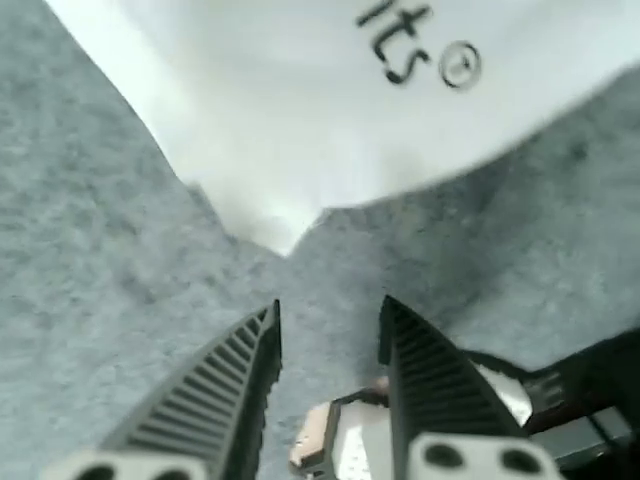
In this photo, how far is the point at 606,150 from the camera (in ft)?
0.55

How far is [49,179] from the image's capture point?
0.14 metres

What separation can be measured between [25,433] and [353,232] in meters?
0.18

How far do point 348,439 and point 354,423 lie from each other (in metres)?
0.01

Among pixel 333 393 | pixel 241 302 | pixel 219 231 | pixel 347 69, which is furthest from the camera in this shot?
pixel 333 393

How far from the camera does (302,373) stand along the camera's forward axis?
0.21 m

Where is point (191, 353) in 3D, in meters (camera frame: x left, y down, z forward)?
(0.054, 0.047, 0.192)

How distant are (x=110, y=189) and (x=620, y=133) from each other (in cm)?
17.8

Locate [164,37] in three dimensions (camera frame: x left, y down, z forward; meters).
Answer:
(0.041, -0.055, 0.122)

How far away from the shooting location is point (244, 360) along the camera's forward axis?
103mm

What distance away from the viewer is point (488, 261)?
19.1 centimetres

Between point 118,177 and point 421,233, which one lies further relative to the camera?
point 421,233

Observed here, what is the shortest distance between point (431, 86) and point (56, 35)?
0.11m

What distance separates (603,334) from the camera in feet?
0.76

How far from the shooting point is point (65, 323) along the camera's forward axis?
0.17m

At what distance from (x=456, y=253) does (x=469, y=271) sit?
13 mm

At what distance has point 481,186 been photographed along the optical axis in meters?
0.17

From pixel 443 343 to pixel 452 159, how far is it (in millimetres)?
74

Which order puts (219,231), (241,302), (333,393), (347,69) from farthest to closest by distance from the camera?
(333,393), (241,302), (219,231), (347,69)

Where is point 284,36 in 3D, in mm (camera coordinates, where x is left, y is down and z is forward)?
(9, -57, 125)

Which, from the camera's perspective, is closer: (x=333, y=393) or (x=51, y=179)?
(x=51, y=179)

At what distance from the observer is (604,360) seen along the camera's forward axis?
246mm
